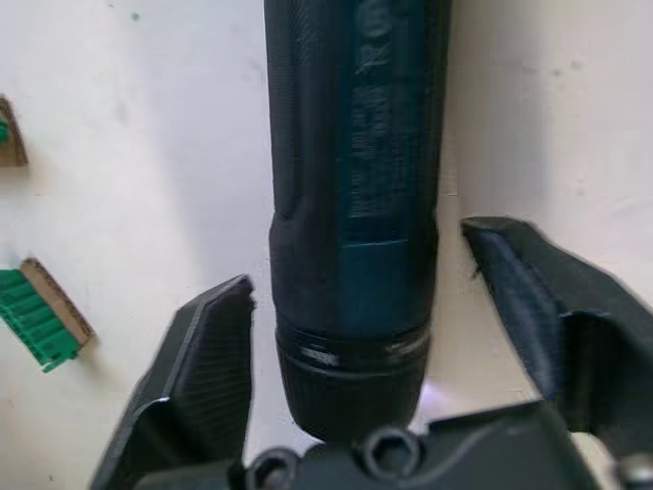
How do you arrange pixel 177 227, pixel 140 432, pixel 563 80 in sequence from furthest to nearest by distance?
1. pixel 177 227
2. pixel 563 80
3. pixel 140 432

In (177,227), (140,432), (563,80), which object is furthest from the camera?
(177,227)

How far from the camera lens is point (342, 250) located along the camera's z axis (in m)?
0.084

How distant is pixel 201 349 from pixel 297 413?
4.5 cm

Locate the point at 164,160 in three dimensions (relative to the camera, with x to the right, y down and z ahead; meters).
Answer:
(-0.054, -0.027, 0.134)

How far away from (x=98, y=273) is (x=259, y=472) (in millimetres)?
136

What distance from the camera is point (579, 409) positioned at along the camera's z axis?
2.62 inches

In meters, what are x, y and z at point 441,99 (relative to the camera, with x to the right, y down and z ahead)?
(0.023, -0.029, 0.080)

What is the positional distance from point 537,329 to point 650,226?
0.050 m

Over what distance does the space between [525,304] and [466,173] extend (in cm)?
4.1

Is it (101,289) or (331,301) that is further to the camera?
(101,289)

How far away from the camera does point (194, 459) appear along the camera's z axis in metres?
0.068

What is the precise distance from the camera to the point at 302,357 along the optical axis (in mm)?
97

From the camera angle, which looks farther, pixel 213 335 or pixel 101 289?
pixel 101 289

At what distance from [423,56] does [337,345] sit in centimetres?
6.3

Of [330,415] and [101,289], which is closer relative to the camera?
[330,415]

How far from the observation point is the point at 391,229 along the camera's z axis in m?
0.082

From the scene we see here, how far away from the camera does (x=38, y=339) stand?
171 millimetres

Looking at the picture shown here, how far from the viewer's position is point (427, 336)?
0.099 meters

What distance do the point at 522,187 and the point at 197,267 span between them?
0.354ft

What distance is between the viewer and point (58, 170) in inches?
6.08

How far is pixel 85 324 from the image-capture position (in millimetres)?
179

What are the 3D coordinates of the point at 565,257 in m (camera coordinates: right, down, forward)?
(0.044, 0.003, 0.073)
